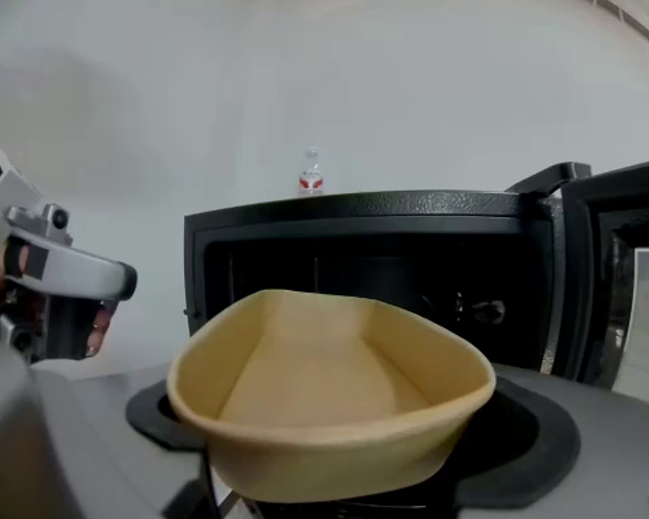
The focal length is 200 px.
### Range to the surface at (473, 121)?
That's 0.396 m.

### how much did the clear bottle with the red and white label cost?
can't tell from a photo

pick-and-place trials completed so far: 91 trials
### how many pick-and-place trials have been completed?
91 trials

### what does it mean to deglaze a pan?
loosening the browned bits with liquid

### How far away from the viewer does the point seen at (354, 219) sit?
Roughly 0.155 m from the viewpoint.

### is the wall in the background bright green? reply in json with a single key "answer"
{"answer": "no"}

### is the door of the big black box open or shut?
the door of the black box is open.

